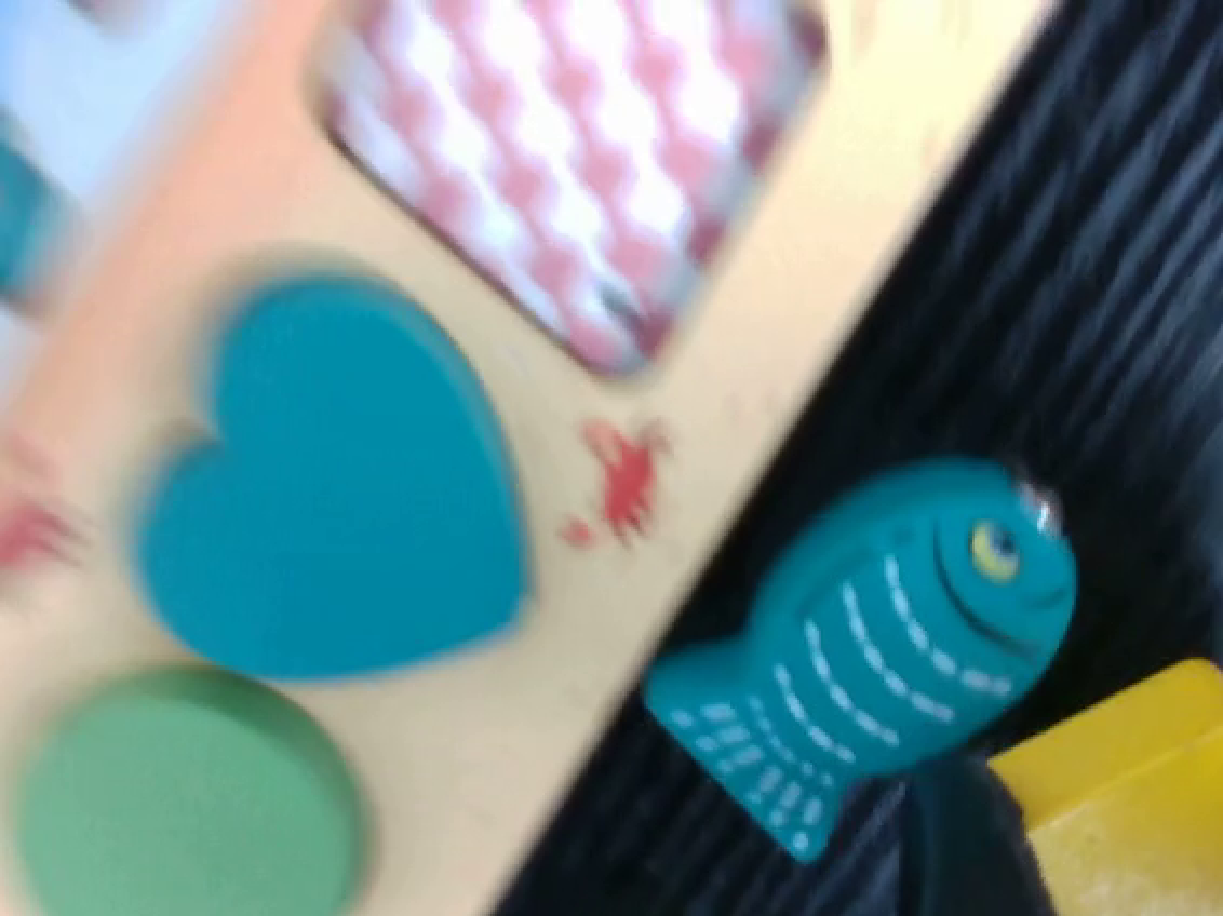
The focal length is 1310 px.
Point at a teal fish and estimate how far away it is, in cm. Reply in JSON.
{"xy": [886, 647], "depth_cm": 12.8}
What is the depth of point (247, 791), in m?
0.13
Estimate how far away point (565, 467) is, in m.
0.12
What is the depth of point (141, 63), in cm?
10.7
